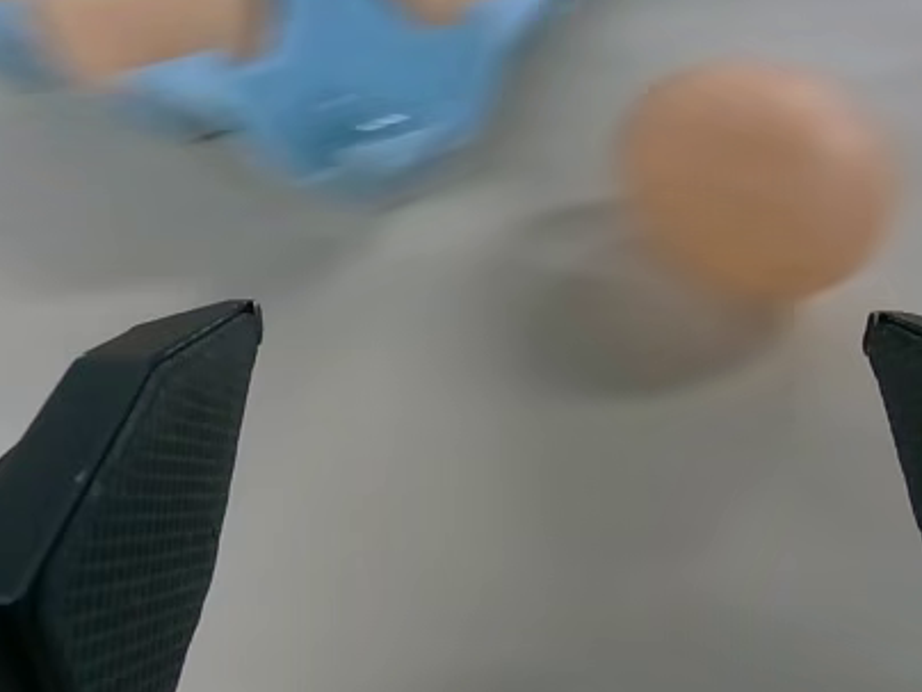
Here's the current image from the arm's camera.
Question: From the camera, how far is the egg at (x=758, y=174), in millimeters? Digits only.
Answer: 142

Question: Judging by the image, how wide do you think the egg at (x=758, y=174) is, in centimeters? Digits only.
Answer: 5

